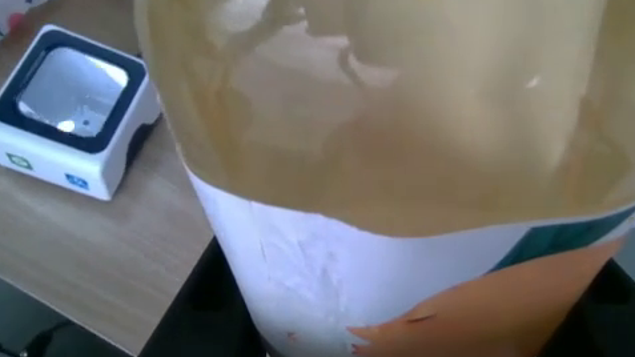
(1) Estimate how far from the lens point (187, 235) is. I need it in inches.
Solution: about 15.2 in
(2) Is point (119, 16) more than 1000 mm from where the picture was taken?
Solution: no
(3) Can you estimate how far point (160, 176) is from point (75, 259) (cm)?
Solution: about 9.6 cm
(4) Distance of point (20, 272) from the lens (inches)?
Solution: about 13.5 in
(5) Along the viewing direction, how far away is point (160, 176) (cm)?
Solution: about 40.4 cm
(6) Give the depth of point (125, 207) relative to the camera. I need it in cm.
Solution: about 38.8 cm
